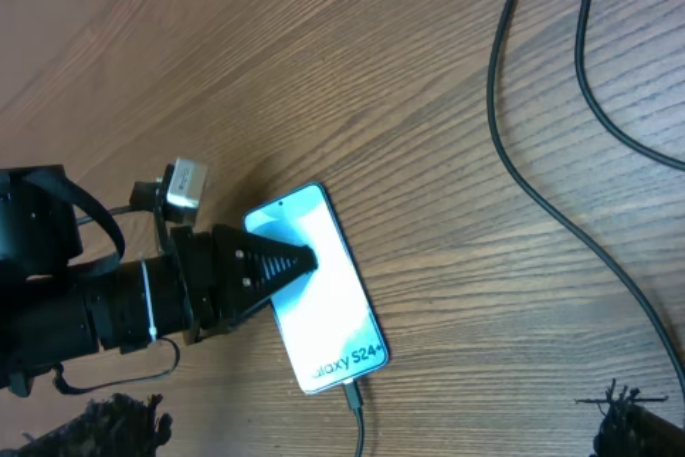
Relative to the hand, does the phone at (332, 335) fall on the left or right?
1. right 2. left
2. left

Along the approach direction, how far is the phone at (332, 335) past the fingertips?
1. 51.7 cm 2. 24.3 cm
2. 24.3 cm

